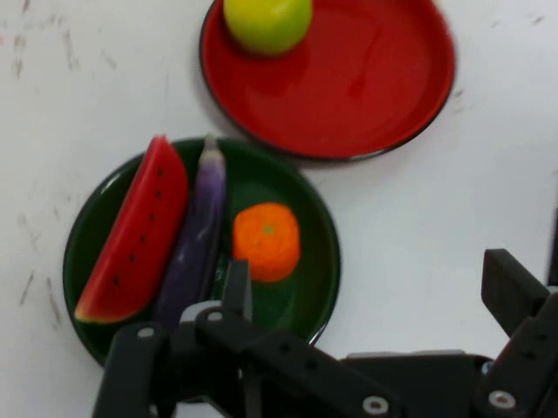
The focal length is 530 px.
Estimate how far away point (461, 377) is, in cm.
10.7
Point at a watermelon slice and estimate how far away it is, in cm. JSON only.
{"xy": [134, 234], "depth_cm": 38.3}
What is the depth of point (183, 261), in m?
0.41
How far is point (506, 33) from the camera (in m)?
0.54
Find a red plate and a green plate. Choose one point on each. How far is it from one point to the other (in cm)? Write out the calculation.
Red plate: at (367, 88), depth: about 50.7 cm
Green plate: at (318, 227), depth: about 43.2 cm
Gap in the image plane: about 14.1 cm
Depth gap = 50.7 - 43.2 = 7.5 cm
Straight-line distance = sqrt(gap in the image plane^2 + depth gap^2) = sqrt(14.1^2 + 7.5^2) = 16.0 cm
